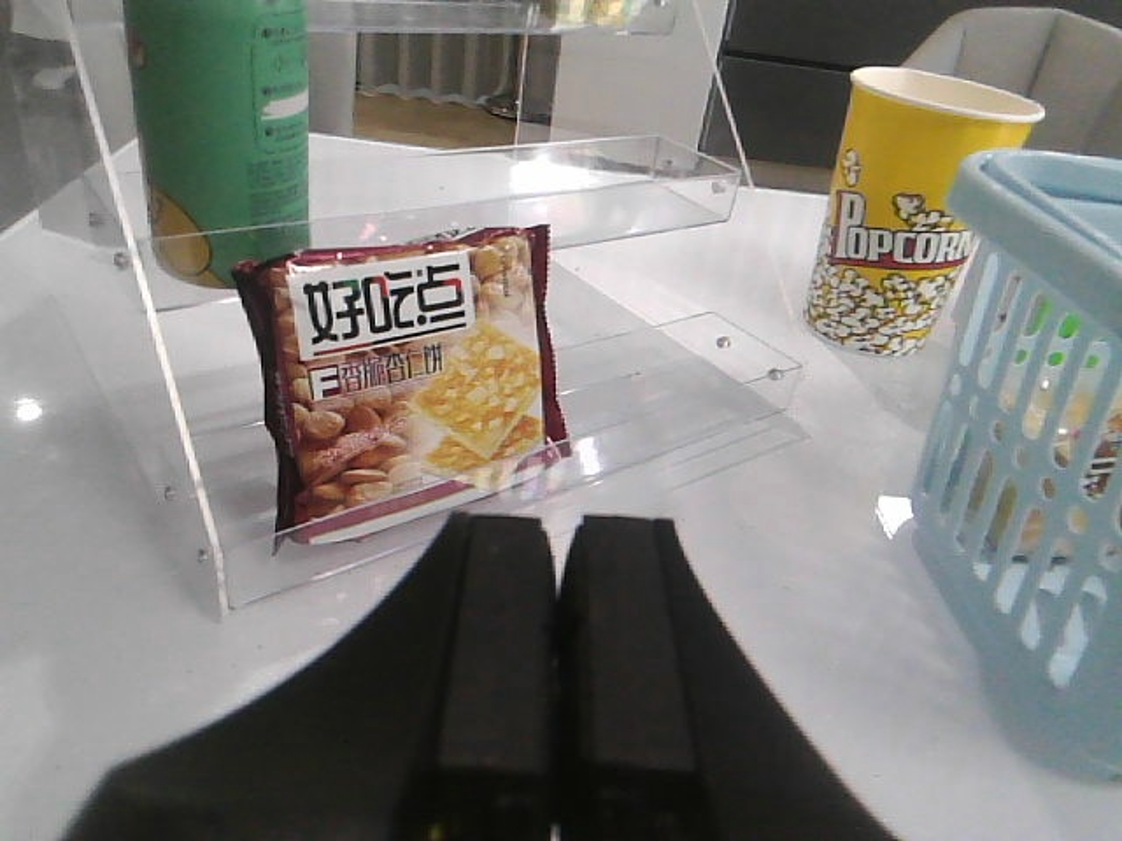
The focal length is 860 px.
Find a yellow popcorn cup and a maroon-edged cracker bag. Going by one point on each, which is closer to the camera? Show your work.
Yellow popcorn cup: pixel (916, 209), depth ≈ 55.0 cm
Maroon-edged cracker bag: pixel (412, 391), depth ≈ 36.9 cm
Depths: 36.9 < 55.0
Closer: maroon-edged cracker bag
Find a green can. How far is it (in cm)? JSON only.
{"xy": [221, 128], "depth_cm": 33.1}
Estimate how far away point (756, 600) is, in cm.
38.9
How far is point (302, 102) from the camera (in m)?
0.351
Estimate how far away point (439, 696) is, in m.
0.076
